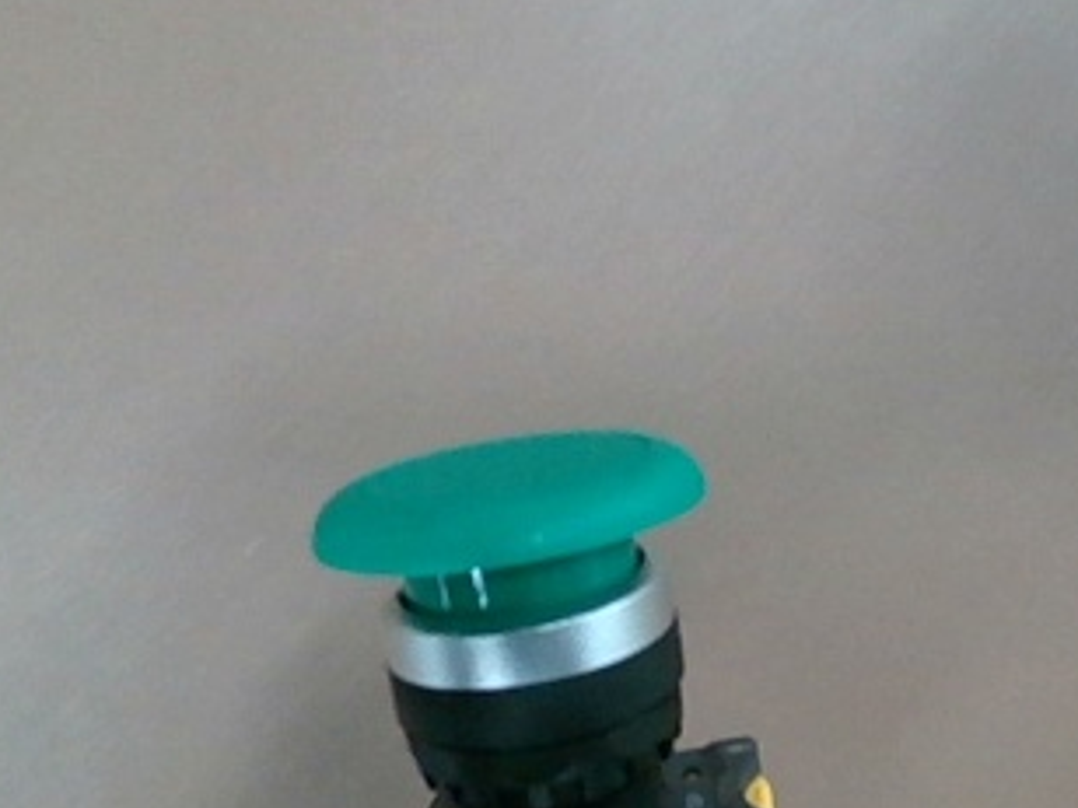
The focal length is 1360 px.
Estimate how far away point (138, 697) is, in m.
0.292
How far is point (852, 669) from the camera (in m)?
0.299
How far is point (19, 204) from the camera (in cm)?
27.0
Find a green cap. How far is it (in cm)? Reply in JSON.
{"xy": [516, 529], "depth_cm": 12.5}
